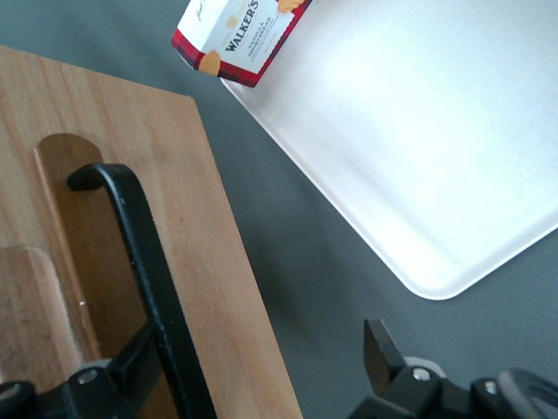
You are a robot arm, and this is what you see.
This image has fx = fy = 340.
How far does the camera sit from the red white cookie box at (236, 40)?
13.0 inches
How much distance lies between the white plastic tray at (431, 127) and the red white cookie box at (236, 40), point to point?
8.2 inches
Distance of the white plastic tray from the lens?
12.6 inches
